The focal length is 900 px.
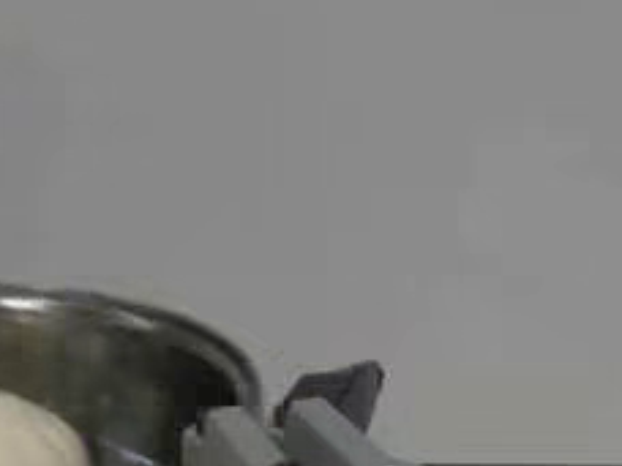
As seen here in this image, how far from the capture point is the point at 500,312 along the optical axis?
51.6cm

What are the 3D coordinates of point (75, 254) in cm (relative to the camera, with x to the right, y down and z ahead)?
(-17.0, 1.5, 72.7)

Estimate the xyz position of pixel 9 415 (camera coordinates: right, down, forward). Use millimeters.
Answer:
(-118, 73, 403)

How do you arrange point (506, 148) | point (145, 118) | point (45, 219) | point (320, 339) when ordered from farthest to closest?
1. point (45, 219)
2. point (145, 118)
3. point (320, 339)
4. point (506, 148)

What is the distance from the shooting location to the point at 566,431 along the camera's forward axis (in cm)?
50.0

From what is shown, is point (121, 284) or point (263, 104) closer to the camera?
point (263, 104)

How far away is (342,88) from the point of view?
0.564 m

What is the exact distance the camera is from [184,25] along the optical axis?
63.6 centimetres

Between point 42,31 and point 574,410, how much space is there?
484 millimetres

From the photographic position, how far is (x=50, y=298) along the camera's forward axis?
0.469m

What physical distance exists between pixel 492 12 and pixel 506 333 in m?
0.187

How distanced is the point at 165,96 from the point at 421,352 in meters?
0.258

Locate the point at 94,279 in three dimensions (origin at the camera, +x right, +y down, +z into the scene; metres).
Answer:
(-0.155, 0.033, 0.719)

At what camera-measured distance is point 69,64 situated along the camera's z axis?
70.7 cm

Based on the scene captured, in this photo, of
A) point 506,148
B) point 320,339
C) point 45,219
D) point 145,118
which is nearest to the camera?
point 506,148

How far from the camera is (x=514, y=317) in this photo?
1.679ft

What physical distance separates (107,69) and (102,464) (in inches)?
13.13

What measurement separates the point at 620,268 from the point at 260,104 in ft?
0.864

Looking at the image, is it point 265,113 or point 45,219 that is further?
point 45,219

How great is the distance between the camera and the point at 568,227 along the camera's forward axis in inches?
19.05

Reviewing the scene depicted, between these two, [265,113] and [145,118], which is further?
[145,118]

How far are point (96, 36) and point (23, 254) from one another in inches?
7.35

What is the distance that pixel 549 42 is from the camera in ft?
1.563
